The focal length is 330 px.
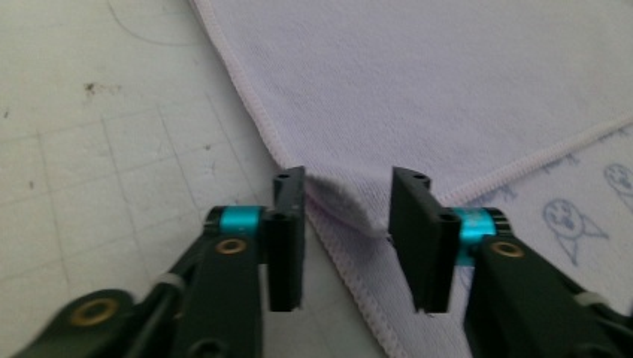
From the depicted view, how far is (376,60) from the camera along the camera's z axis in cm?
16.8

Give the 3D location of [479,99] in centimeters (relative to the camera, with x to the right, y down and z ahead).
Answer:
(8.7, -4.3, 17.2)

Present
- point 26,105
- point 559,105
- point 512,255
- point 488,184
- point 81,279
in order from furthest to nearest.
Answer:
point 559,105 → point 488,184 → point 26,105 → point 81,279 → point 512,255

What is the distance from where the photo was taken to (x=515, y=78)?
0.622 feet

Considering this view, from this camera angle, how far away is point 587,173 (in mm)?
164

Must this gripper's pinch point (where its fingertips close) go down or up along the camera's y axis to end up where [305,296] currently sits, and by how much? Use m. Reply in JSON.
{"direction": "down", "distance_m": 0.030}

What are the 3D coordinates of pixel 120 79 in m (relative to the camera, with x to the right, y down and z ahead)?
(-0.080, -0.040, 0.131)

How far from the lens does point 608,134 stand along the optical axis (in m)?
0.184

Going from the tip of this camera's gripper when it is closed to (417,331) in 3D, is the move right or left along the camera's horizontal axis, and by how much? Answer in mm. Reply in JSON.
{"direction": "right", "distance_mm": 23}

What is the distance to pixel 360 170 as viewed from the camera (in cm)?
11.6

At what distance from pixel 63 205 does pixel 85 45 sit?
2.96 inches

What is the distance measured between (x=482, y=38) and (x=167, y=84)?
7.39 inches

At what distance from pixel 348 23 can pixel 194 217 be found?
5.25 inches

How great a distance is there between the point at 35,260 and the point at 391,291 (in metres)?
0.106

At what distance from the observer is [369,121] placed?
13.8cm

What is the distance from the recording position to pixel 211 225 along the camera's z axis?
7.5 centimetres

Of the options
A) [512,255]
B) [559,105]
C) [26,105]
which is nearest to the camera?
[512,255]

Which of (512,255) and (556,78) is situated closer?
(512,255)

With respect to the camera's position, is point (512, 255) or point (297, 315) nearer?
point (512, 255)

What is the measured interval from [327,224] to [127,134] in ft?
0.267

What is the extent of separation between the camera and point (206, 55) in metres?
0.148

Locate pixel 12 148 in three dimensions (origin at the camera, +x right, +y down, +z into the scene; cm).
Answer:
(-10.1, -1.0, 10.7)

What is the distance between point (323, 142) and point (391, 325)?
68 millimetres

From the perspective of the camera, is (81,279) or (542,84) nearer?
(81,279)

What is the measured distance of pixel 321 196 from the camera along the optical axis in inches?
4.01

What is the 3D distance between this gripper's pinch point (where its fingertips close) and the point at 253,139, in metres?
0.045

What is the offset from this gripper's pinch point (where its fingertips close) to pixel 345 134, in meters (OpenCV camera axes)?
(0.002, -0.025, 0.015)
